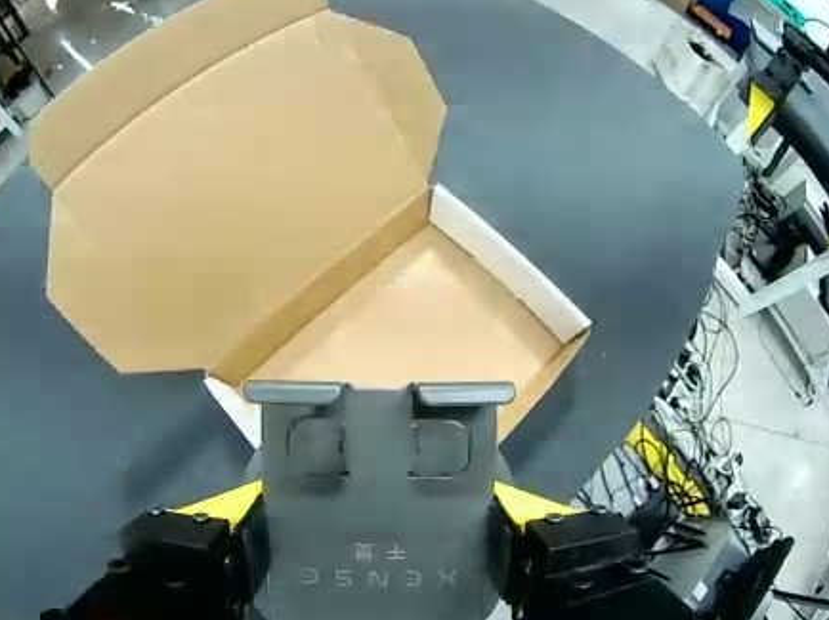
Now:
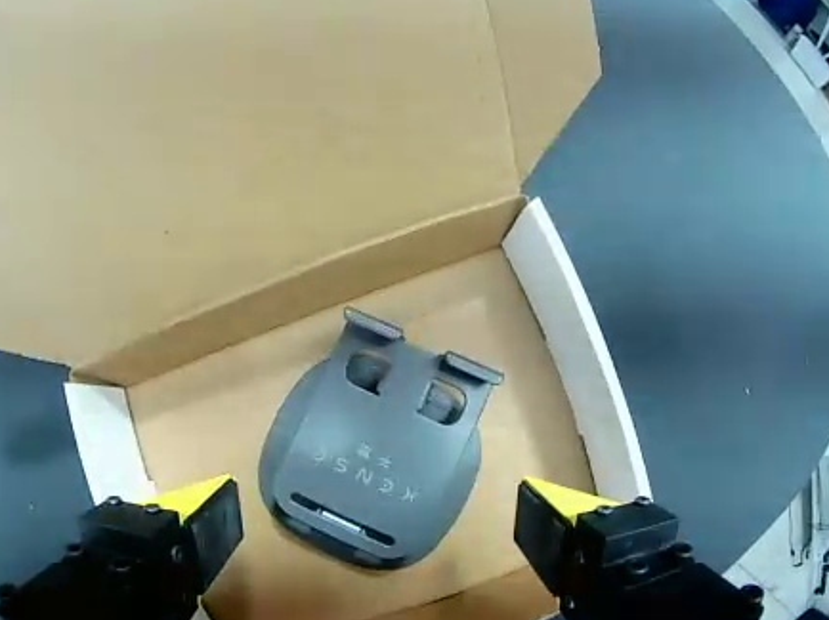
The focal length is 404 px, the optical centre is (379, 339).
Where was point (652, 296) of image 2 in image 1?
[526, 215]
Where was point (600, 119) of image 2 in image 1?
[457, 128]
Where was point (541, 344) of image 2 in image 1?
[472, 262]
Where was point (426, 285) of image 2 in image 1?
[398, 255]
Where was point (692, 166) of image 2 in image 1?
[526, 131]
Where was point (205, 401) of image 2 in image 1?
[297, 367]
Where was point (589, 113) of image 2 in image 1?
[449, 128]
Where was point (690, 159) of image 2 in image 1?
[523, 126]
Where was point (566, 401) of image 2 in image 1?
[500, 285]
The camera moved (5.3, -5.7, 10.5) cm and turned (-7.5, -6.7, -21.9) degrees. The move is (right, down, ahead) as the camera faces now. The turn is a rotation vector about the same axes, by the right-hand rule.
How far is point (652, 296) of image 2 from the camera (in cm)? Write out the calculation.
Same point in image 1: (526, 215)
Lens distortion: too large to triangulate
Depth ≈ 15.9 cm
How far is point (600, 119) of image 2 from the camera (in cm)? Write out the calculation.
Same point in image 1: (457, 128)
Lens distortion: too large to triangulate
Depth ≈ 17.5 cm
